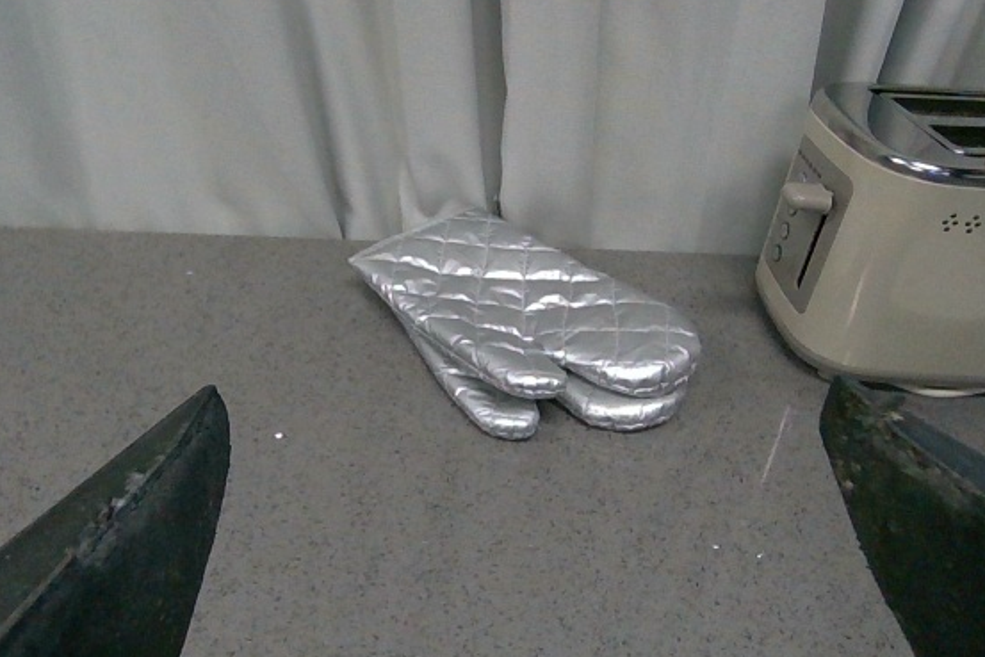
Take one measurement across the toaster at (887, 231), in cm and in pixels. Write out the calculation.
Physical span ≈ 22.3 cm
Opposite edges: (887, 88), (887, 381)
Apparent span = 381 - 88 = 293 px
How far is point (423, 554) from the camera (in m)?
0.40
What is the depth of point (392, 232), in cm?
70.6
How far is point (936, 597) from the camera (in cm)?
7.9
